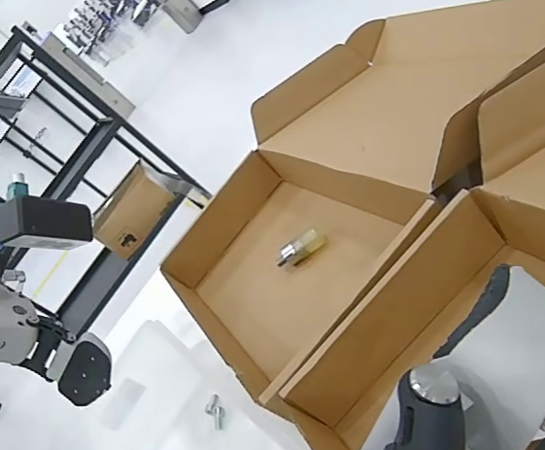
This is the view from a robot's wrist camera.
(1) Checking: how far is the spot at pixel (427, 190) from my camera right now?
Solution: 0.385 metres
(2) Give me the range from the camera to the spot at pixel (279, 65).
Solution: 2.666 metres
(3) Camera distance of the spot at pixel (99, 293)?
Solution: 1.380 metres
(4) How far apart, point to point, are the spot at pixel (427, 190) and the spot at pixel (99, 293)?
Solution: 1.214 metres
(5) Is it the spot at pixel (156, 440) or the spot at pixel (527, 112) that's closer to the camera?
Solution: the spot at pixel (527, 112)
